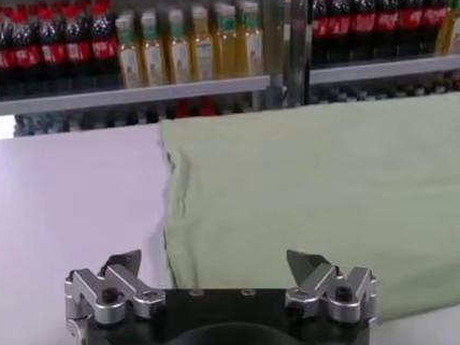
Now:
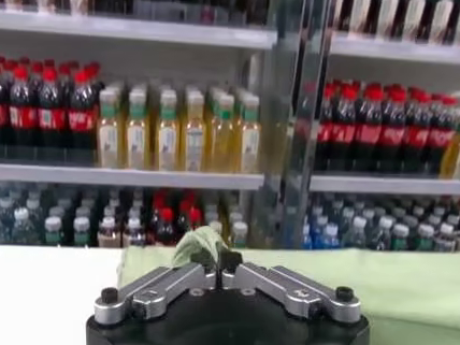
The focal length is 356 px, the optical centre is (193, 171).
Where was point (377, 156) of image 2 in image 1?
[374, 43]
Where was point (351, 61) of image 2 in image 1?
out of view
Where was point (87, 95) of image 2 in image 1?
[105, 25]
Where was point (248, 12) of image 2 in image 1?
out of view
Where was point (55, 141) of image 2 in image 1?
[84, 71]
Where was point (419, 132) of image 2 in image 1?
[412, 14]
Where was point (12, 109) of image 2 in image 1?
[44, 47]
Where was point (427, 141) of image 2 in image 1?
[421, 21]
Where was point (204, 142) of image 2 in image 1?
[213, 52]
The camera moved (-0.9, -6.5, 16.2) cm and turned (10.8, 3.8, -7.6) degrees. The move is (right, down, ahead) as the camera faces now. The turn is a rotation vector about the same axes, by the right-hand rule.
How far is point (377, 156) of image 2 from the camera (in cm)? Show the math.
In image 1: (374, 43)
Lens distortion: small
Corrected for the turn = (374, 43) rotated by (-10.8, -3.8, 7.6) degrees = (348, 139)
Parallax in x = 348 - 377 = -29 px
Pixels from centre = 348 - 193 = 155 px
Depth = (focal length * move right - pixels from centre * move ahead) / parallax = (356 * (-0.9) - 155 * 16.2) / (-29) = (-320.4 - 2511) / (-29) = -2831.4 / (-29) = 97.6 cm
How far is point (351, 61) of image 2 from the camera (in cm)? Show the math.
In image 1: out of view, so can't triangulate
Estimated depth: about 123.1 cm
